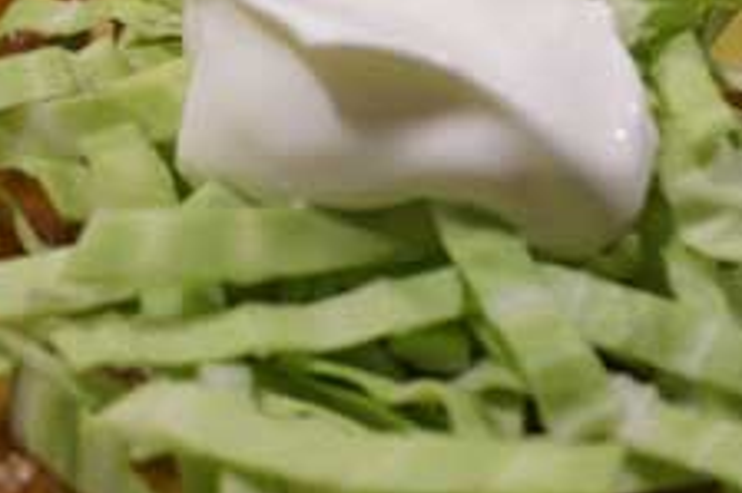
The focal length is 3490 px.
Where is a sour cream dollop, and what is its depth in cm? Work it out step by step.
Position in the image: (412, 87)
Endpoints: (187, 31), (654, 147)
Size in the image = √((654 − 187)² + (147 − 31)²) = 481 px
Actual size ≈ 4.4 cm
Distance = focal length × actual size ÷ size in the image = 3490 × 4.4 ÷ 481 = 31.9 cm
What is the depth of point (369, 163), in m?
0.32
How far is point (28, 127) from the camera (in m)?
0.35
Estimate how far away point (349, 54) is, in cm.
31.9
